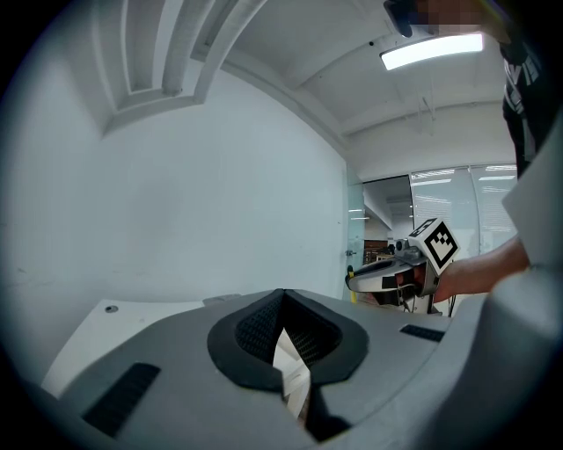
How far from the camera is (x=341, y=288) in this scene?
5.476 feet

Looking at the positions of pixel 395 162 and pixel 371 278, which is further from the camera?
pixel 395 162

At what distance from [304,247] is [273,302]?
47.09 inches

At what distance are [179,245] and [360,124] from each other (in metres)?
3.319

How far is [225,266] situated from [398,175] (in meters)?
2.937

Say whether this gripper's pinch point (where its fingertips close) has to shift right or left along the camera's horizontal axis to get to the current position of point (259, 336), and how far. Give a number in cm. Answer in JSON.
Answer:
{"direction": "left", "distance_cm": 2.2}

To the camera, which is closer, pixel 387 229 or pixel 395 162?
pixel 395 162

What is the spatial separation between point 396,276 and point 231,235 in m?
0.821

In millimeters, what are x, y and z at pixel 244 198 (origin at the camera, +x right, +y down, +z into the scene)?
(-254, -181, 879)

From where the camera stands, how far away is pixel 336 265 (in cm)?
165.0

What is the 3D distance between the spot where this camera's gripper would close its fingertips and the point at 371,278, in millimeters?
152

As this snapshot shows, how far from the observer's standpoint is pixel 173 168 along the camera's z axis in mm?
589

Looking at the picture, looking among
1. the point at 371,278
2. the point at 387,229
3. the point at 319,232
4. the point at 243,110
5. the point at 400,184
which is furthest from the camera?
the point at 387,229

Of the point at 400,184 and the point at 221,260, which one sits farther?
the point at 400,184

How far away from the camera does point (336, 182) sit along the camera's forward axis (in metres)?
1.724

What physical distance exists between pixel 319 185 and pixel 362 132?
2.230 meters

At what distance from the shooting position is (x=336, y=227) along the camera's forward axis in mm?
1669

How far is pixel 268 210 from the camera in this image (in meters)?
1.002

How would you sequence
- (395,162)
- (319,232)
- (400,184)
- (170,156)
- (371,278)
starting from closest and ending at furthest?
(371,278) < (170,156) < (319,232) < (395,162) < (400,184)

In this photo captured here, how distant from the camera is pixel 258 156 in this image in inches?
37.33

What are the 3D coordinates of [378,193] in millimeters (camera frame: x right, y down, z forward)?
(3421, -1096, 4044)

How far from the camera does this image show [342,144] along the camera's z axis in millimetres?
2382

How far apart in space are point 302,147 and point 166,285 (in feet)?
5.270

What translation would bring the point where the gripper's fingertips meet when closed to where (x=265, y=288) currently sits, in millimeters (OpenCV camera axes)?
(-138, 439, 845)

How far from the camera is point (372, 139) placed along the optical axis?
2172 millimetres

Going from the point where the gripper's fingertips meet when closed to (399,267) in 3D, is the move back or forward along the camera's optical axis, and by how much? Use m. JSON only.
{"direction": "forward", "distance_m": 0.056}

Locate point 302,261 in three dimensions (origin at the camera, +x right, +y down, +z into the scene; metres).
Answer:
(0.190, 0.351, 1.224)
